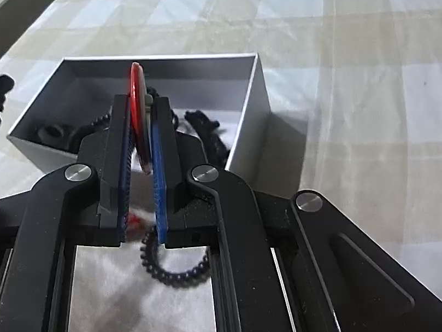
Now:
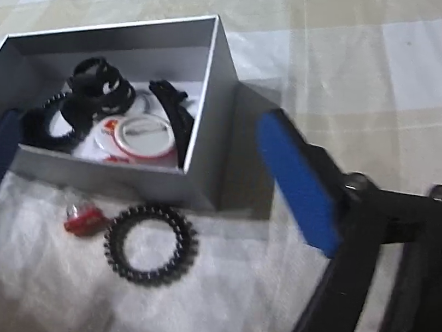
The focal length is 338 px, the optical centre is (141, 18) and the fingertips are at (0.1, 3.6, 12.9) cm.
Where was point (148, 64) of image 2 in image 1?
[190, 93]
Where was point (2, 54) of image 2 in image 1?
[57, 75]
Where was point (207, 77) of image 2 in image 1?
[244, 108]
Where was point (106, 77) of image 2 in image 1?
[152, 103]
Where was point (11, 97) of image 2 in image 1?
[62, 113]
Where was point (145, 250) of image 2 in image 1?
[177, 255]
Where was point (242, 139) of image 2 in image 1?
[270, 162]
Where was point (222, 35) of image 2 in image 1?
[260, 71]
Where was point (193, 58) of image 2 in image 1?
[232, 90]
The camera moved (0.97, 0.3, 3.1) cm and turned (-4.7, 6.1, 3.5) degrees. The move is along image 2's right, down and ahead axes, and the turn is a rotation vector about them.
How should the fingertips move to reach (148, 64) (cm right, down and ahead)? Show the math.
Same point in image 1: (190, 93)
Lens distortion: too large to triangulate
Estimated depth ~ 23.9 cm
Right of the camera = (x - centre x) * depth / focal length = (148 - 141) * 23.9 / 338 = 0.5 cm
Down from the camera = (y - centre y) * depth / focal length = (64 - 18) * 23.9 / 338 = 3.3 cm
Offset = (right, down, depth) - fingertips = (0.5, 3.3, 23.9) - (0.1, 3.6, 12.9) = (0.4, -0.3, 11.0) cm
Is that point where the fingertips would close? no
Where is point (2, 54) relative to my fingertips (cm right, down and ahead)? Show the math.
Same point in image 1: (57, 75)
Lens distortion: too large to triangulate
Estimated depth ~ 26.4 cm
Right of the camera ~ -11.6 cm
Down from the camera ~ 3.1 cm
Offset = (right, down, depth) - fingertips = (-11.6, 3.1, 26.4) - (0.1, 3.6, 12.9) = (-11.7, -0.5, 13.5) cm
Is that point where the fingertips would close? no
